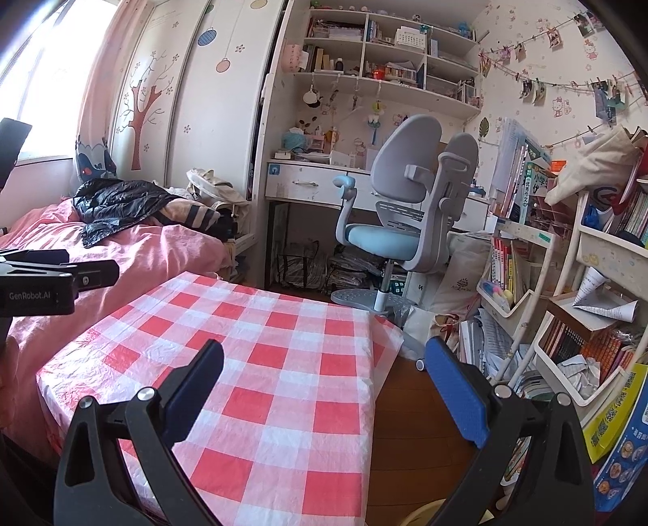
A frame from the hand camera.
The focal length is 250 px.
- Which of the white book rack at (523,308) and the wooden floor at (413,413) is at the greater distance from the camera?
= wooden floor
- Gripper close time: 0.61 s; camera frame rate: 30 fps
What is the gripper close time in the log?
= The gripper close time is 0.61 s.
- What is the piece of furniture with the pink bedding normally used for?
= It is normally used for sleeping or resting.
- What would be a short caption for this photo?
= Cluttered bedroom with a study area
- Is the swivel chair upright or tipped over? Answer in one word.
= Upright
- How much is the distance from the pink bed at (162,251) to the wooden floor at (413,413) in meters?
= 0.980
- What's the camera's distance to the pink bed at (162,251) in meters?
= 0.617
